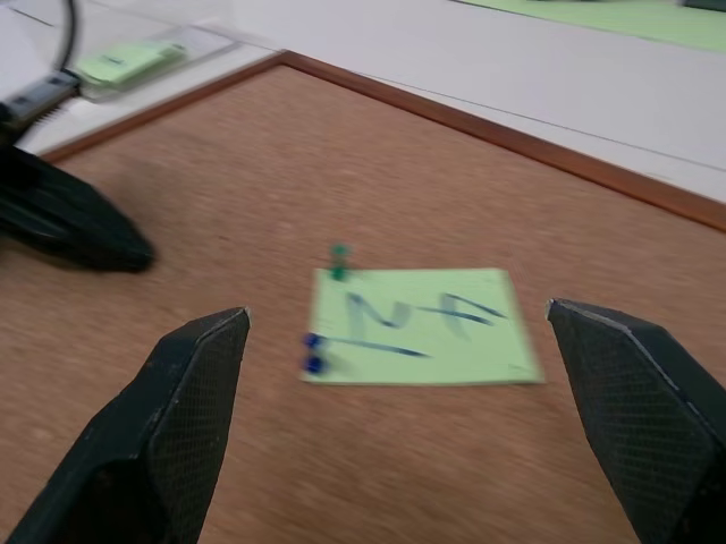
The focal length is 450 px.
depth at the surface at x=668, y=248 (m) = 0.184
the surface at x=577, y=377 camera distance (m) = 0.093
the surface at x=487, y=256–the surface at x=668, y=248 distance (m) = 0.075
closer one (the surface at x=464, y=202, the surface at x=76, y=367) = surface at x=76, y=367
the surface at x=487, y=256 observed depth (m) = 0.187
